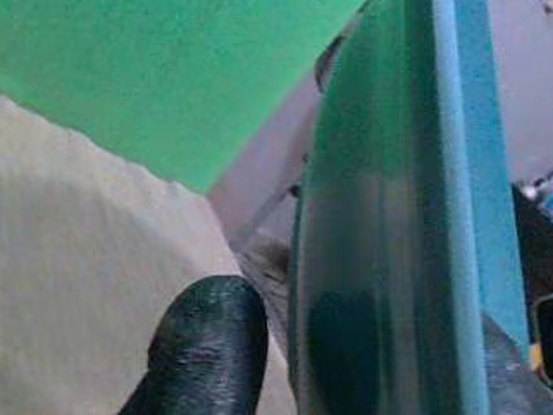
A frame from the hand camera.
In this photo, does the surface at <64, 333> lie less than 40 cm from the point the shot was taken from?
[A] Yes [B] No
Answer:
[A] Yes
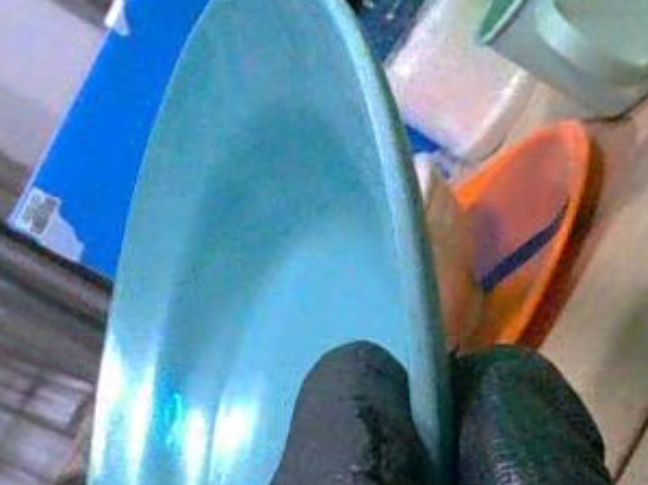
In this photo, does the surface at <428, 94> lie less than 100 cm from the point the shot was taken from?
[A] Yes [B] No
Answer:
[A] Yes
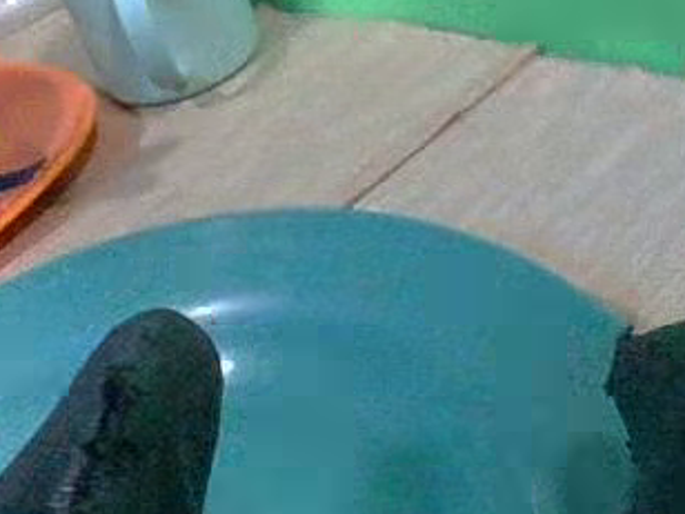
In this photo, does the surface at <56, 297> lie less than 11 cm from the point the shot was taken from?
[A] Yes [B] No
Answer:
[B] No
